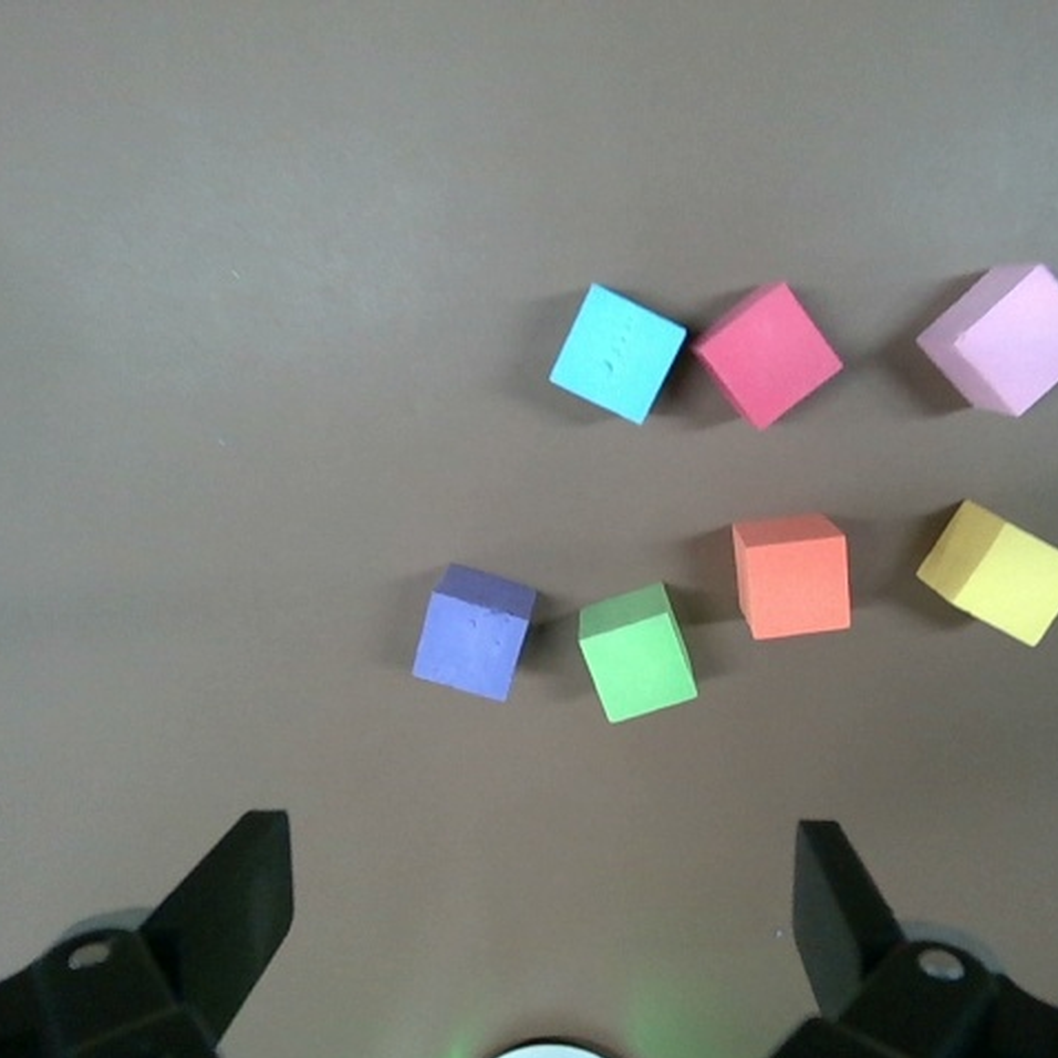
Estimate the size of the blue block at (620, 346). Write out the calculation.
Actual span ≈ 5.9 cm
Opposite edges: (593, 401), (641, 306)
Span in pixels = √((641 - 593)² + (401 - 306)²) = 106 px
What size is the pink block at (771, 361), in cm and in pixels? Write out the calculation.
Actual span ≈ 6.5 cm
Opposite edges: (733, 310), (801, 400)
Span in pixels = √((801 - 733)² + (400 - 310)²) = 113 px
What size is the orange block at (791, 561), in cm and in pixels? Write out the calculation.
Actual span ≈ 7.3 cm
Opposite edges: (786, 519), (800, 633)
Span in pixels = √((800 - 786)² + (633 - 519)²) = 115 px
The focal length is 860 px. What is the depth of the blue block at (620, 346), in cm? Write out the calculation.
Distance = focal length × actual span / span in pixels = 860 × 5.9 / 106 = 47.9 cm
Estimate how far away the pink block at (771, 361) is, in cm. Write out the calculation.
Distance = focal length × actual span / span in pixels = 860 × 6.5 / 113 = 49.5 cm
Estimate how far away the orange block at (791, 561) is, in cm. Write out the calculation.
Distance = focal length × actual span / span in pixels = 860 × 7.3 / 115 = 54.6 cm
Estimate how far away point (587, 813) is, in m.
0.634
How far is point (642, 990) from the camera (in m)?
0.676
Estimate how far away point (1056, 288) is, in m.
0.477
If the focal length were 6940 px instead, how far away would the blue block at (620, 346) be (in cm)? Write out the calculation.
Distance = focal length × actual span / span in pixels = 6940 × 5.9 / 106 = 386.3 cm
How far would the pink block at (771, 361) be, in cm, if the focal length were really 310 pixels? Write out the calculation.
Distance = focal length × actual span / span in pixels = 310 × 6.5 / 113 = 17.8 cm
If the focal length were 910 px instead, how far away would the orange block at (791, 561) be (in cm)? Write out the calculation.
Distance = focal length × actual span / span in pixels = 910 × 7.3 / 115 = 57.8 cm
